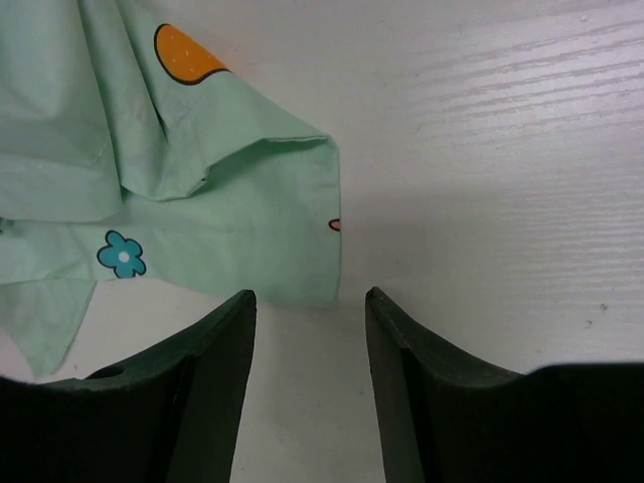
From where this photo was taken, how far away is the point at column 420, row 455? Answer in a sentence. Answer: The distance from the camera to the point at column 420, row 455 comes out to 2.6 inches.
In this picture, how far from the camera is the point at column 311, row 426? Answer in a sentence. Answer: The point at column 311, row 426 is at a depth of 7.0 inches.
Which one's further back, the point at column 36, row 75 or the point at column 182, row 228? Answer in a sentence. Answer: Given the point at column 36, row 75 and the point at column 182, row 228, the farther one from the lens is the point at column 182, row 228.
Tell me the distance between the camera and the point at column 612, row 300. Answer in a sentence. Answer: In this image, the depth of the point at column 612, row 300 is roughly 5.0 inches.
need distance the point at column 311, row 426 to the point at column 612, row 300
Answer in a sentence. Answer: The distance of the point at column 311, row 426 from the point at column 612, row 300 is about 5.0 inches.
